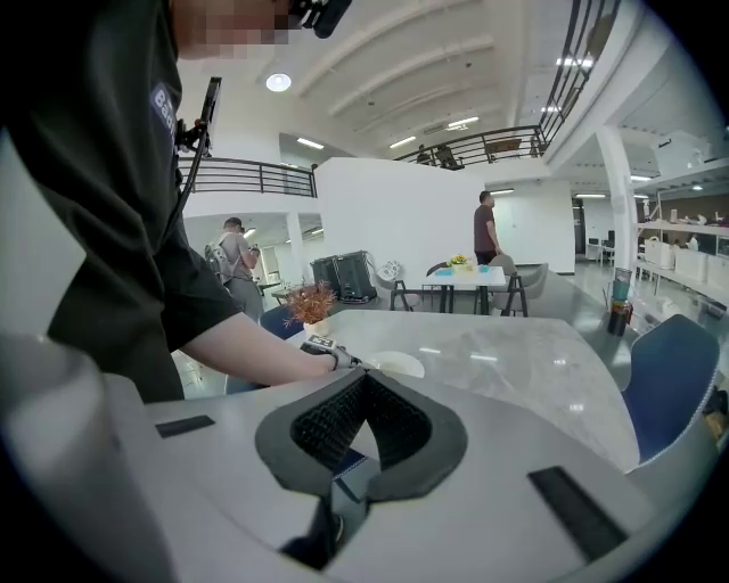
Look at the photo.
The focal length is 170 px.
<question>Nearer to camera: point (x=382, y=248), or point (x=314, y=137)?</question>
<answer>Point (x=382, y=248).</answer>
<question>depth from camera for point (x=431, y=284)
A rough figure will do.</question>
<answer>5ft.</answer>
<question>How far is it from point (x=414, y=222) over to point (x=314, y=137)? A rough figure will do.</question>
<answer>14ft.</answer>
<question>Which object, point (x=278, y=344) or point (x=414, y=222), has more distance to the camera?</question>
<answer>Point (x=414, y=222).</answer>
